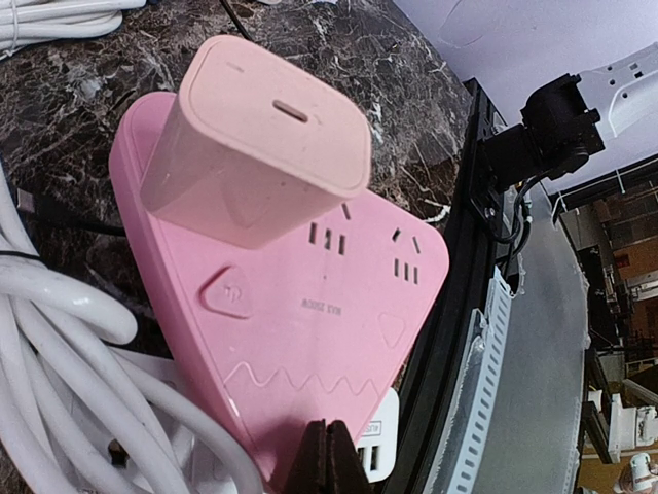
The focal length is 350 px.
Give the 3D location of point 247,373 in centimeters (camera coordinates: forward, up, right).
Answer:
(8.8, -3.3, -1.9)

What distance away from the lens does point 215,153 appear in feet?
0.18

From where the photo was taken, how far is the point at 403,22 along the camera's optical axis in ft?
1.28

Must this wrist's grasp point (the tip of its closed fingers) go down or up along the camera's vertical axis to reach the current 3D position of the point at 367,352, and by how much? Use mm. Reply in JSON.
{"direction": "up", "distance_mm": 19}

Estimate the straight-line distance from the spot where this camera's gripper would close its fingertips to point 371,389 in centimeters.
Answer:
2.6

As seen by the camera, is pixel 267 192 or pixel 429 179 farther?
pixel 429 179

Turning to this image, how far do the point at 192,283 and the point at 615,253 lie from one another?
15.766 ft

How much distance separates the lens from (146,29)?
0.531 feet

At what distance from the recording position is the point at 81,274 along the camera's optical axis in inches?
4.68

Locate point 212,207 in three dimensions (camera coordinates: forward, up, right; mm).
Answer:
(74, 9, -23)

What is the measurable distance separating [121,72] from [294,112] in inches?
5.70

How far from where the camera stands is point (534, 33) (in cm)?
40.7

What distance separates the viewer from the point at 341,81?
0.847 feet

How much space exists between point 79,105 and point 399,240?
16.0cm

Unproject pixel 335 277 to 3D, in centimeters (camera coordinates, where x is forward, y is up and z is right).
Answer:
(11.5, -0.9, 0.5)

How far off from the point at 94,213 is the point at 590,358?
0.78m

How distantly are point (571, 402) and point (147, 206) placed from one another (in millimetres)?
631

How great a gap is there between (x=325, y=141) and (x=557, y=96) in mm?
337

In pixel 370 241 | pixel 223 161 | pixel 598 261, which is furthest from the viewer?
pixel 598 261

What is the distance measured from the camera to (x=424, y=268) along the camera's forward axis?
0.15 meters

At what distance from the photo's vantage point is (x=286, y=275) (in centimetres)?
10.3

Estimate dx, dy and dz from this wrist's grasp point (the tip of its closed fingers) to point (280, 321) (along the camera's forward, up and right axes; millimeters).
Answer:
(5, 33, -14)

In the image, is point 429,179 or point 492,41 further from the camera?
point 492,41

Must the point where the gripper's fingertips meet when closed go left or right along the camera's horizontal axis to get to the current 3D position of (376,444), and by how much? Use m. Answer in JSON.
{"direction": "right", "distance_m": 0.024}

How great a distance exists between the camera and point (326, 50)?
25.9cm

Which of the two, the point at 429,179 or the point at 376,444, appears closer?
the point at 376,444

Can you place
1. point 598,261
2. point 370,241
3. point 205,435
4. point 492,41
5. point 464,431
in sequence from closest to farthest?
point 205,435 < point 370,241 < point 464,431 < point 492,41 < point 598,261
